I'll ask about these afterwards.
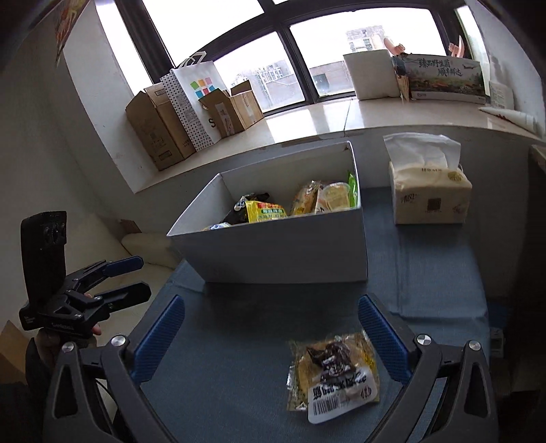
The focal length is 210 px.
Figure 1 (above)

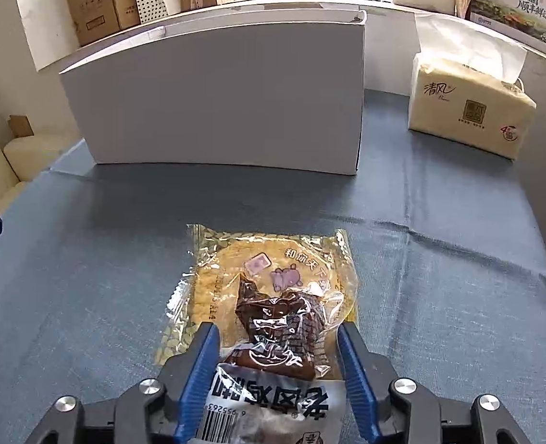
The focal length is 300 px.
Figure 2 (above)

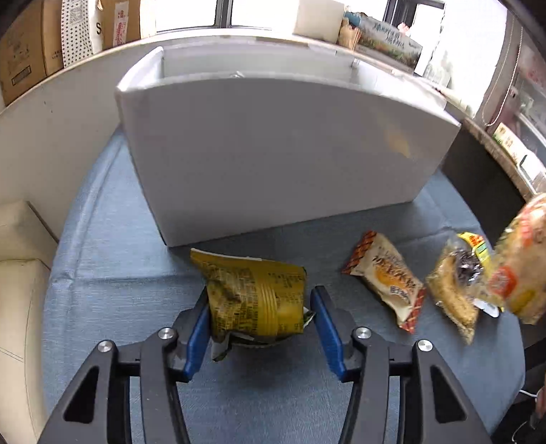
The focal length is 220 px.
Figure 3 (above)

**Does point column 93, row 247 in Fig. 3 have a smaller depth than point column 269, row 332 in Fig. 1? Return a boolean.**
true

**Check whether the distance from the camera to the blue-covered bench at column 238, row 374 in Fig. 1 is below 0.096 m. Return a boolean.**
false

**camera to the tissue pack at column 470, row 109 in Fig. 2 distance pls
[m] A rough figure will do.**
0.24

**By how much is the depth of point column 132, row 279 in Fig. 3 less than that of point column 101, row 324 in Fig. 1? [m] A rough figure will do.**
0.68

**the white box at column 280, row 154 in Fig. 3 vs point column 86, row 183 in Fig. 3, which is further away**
point column 86, row 183 in Fig. 3

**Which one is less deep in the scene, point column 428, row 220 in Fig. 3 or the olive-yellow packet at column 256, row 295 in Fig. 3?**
olive-yellow packet at column 256, row 295 in Fig. 3

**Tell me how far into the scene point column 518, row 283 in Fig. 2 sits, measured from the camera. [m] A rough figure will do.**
0.14

